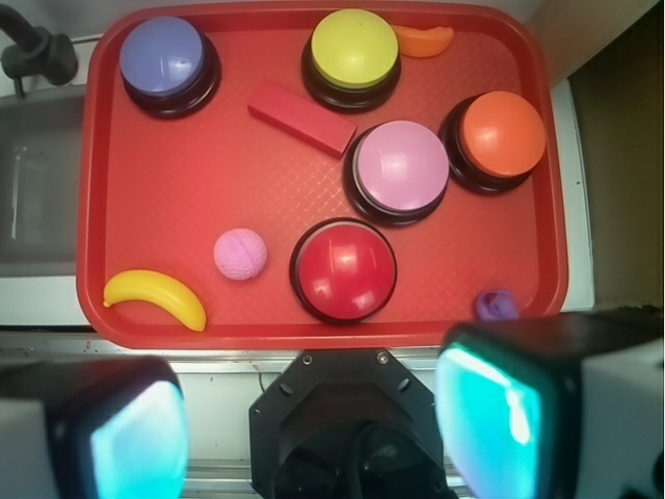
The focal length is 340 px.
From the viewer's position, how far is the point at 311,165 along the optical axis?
28.6 cm

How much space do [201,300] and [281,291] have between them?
66 millimetres

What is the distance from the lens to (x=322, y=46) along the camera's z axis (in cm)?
26.2

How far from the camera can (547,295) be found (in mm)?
278

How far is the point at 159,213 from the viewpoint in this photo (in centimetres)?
28.1

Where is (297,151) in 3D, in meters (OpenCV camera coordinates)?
(-0.015, -0.086, 0.286)

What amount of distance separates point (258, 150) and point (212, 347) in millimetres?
164

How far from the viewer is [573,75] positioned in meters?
0.300

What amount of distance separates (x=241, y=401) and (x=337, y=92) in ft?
0.857

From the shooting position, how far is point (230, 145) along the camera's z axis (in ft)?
0.936

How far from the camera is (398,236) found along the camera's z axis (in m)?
0.285

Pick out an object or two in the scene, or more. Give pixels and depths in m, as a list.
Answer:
- red tray [166,197]: 0.282 m
- red button [343,269]: 0.245 m

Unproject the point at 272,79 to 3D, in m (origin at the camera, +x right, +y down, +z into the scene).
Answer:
(-0.037, -0.150, 0.290)

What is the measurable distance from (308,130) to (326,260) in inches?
4.29

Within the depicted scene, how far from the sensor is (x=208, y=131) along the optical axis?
0.938ft
